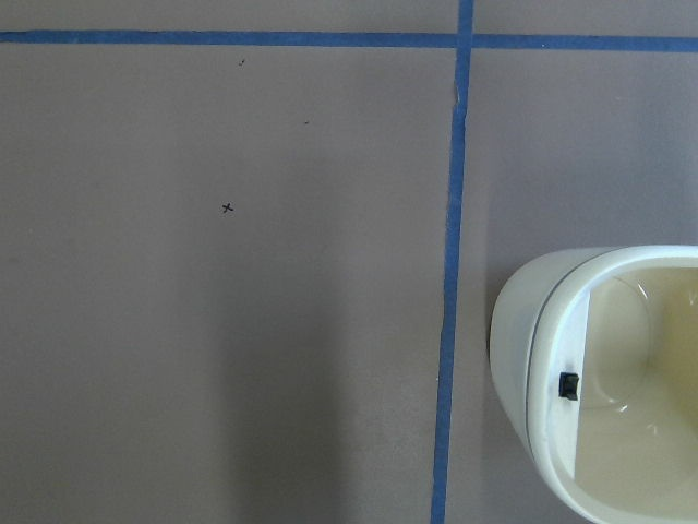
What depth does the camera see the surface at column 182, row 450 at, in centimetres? about 38.6cm
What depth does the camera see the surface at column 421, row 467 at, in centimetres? about 37.3cm
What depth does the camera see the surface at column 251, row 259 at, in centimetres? about 37.7cm
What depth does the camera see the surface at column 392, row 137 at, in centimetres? about 36.6cm
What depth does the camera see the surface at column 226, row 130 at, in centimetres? about 37.5cm
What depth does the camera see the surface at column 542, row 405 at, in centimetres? about 23.0cm
